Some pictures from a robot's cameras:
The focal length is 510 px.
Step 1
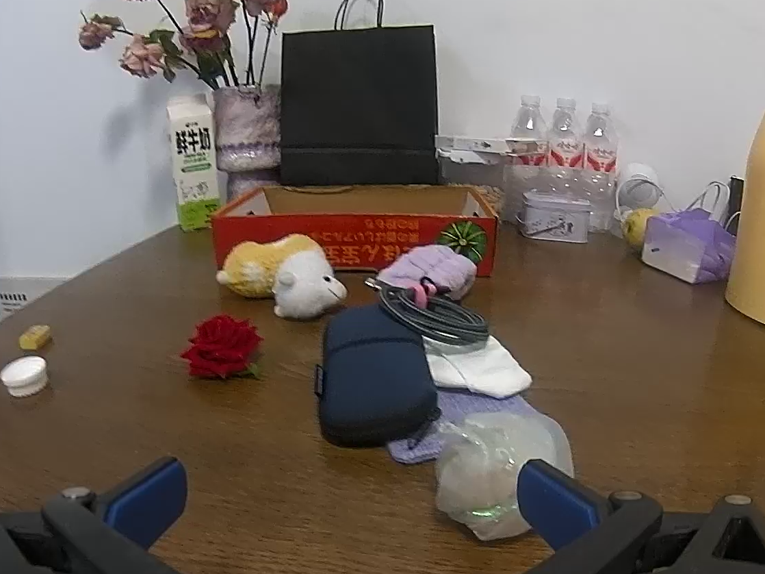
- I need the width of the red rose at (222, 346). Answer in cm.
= 5.4
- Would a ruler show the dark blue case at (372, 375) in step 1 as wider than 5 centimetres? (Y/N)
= Y
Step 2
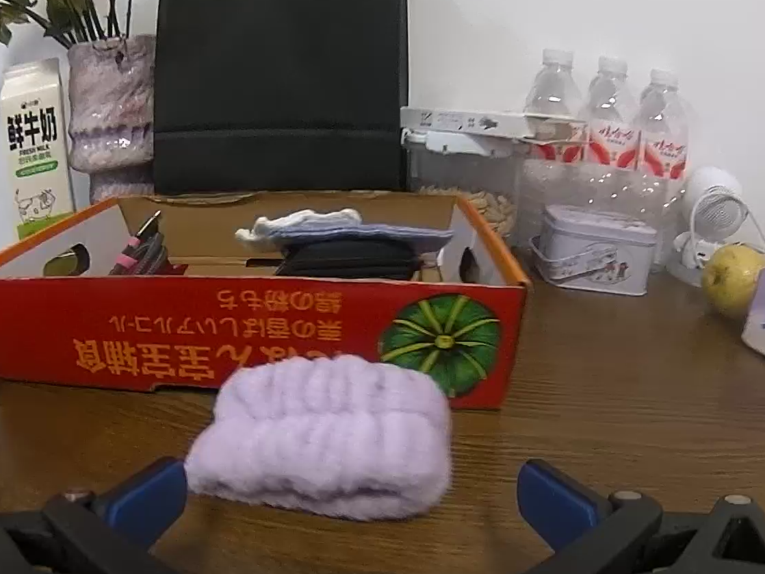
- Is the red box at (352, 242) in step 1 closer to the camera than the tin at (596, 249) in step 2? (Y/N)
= N
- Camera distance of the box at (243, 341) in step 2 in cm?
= 24.7
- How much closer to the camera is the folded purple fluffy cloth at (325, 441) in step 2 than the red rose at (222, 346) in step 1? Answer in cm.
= 18.7
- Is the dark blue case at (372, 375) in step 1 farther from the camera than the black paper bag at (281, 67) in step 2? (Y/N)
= N
